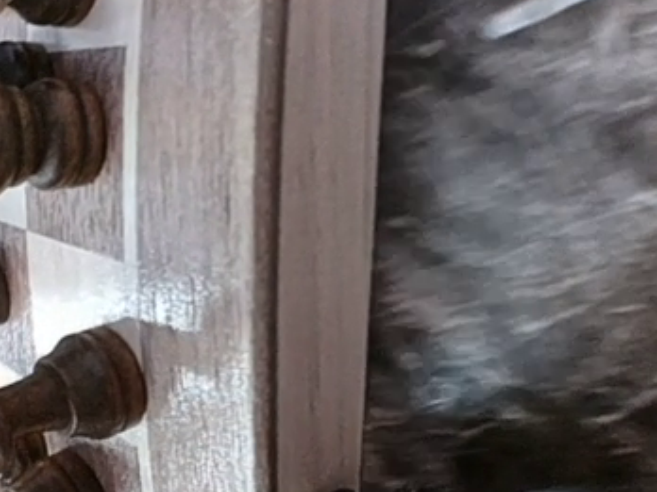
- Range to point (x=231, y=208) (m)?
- 0.086 m, roughly.
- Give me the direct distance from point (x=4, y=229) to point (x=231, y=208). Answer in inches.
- 3.0 in or so.
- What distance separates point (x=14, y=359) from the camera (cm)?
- 13.9 cm, roughly.
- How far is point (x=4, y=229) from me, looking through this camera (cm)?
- Looks like 13.3 cm.
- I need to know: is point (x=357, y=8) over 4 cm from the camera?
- Yes
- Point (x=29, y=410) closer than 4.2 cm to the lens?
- No
